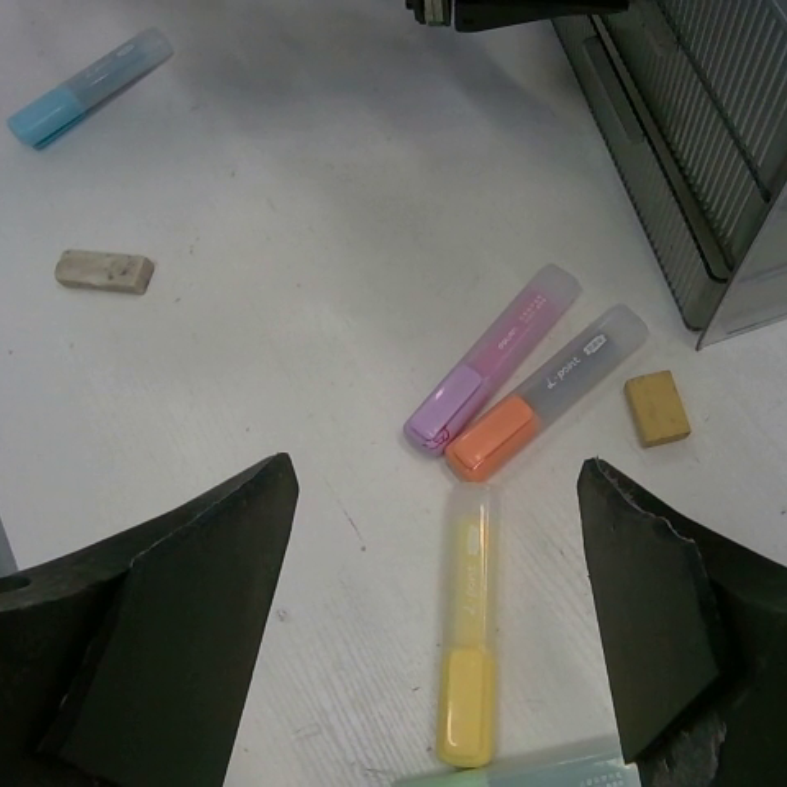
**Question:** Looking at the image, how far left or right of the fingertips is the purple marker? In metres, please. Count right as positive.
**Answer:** +0.020

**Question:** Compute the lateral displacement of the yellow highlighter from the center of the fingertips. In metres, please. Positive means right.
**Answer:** +0.008

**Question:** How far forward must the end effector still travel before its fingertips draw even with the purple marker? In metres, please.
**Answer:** 0.135

